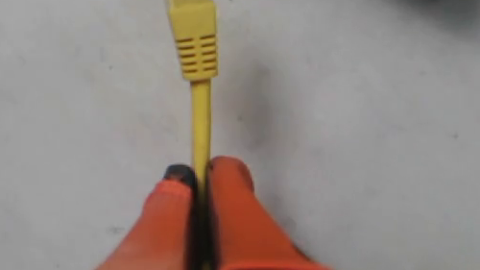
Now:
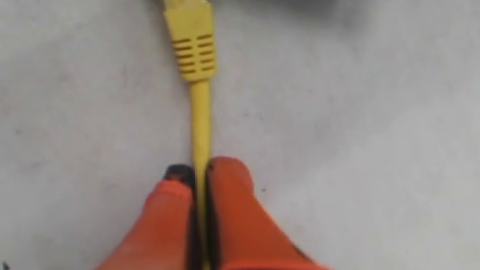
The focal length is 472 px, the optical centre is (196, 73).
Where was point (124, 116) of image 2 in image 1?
[318, 93]
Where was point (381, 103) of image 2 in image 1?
out of view
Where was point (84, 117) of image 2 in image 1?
[287, 99]
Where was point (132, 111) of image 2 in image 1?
[324, 88]
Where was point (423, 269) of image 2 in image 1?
out of view
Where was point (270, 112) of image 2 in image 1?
[447, 65]
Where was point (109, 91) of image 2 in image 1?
[302, 75]
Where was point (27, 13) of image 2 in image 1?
[229, 30]
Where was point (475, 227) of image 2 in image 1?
out of view
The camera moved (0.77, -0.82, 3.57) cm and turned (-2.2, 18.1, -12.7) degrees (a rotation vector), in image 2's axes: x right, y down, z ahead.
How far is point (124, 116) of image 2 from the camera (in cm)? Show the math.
Same point in image 1: (318, 93)
Lens distortion: small
With the camera's turn undone = (318, 93) rotated by (2.2, -18.1, 12.7) degrees = (162, 84)
Disparity in x = 162 - 124 = 38 px
Pixels from centre = 162 - 196 = -34 px
Depth = (focal length * move right - pixels from centre * move ahead) / disparity = (472 * 0.77 - (-34) * 3.57) / 38 = (363.44 - (-121.38)) / 38 = 484.82 / 38 = 12.8 cm
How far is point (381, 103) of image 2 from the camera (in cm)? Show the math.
Same point in image 1: out of view, so can't triangulate
Depth by eye: about 14.9 cm
